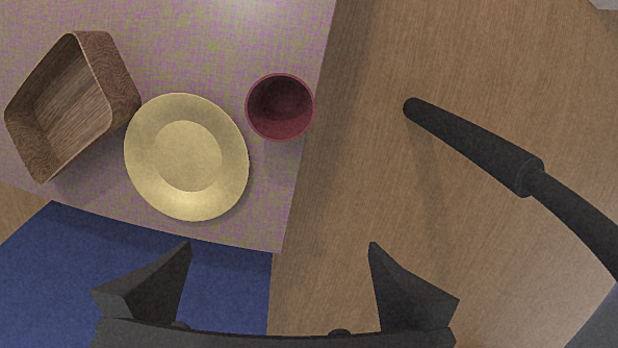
<question>Need depth of the cup near (x=280, y=107) from the camera. Answer in cm. Digits only.</question>
<answer>40.3</answer>
<question>From the bin near (x=70, y=103), how far is the plate near (x=186, y=156), in cm? Digits only.</question>
<answer>24.9</answer>
<question>Estimate depth: the bin near (x=70, y=103). Answer in cm. Digits only.</question>
<answer>37.1</answer>
<question>How far into the scene is the point at (x=398, y=141), counting from the camera, in cm? Digits only.</question>
<answer>111.8</answer>
<question>Q: distance between the cup near (x=280, y=107) and the point at (x=398, y=141), in cm? Digits only.</question>
<answer>82.1</answer>
<question>Tell me: the plate near (x=186, y=156) or the point at (x=465, y=217), which is nearer the camera?</question>
<answer>plate near (x=186, y=156)</answer>
<question>When you look at this picture and think about how far things are from the camera, which would you say is nearer, the point at (x=307, y=159) or the point at (x=499, y=339)?</question>
<answer>point at (x=307, y=159)</answer>
<question>Check which of the point at (x=101, y=69) and the point at (x=25, y=315) is farther from the camera.</question>
<answer>point at (x=25, y=315)</answer>
